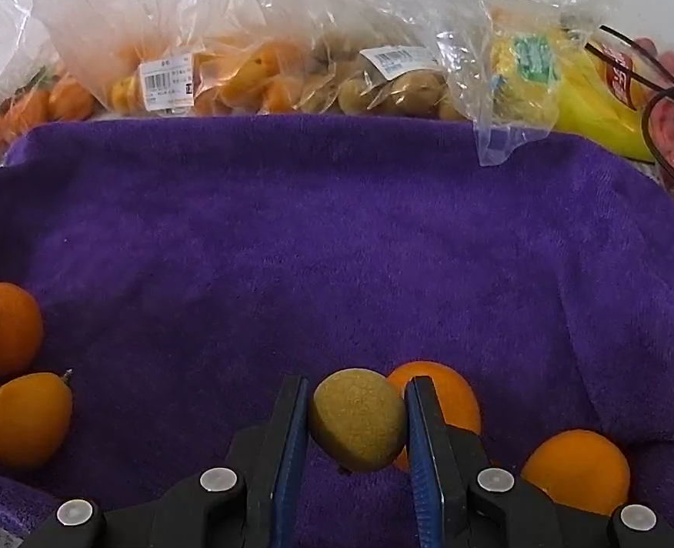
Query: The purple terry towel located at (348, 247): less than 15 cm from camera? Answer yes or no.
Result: no
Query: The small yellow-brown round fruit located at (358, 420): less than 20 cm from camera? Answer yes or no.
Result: yes
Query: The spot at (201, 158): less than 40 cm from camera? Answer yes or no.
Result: yes
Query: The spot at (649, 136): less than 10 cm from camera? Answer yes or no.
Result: no
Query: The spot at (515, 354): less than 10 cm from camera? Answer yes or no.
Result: no
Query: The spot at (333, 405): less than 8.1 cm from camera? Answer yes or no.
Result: no
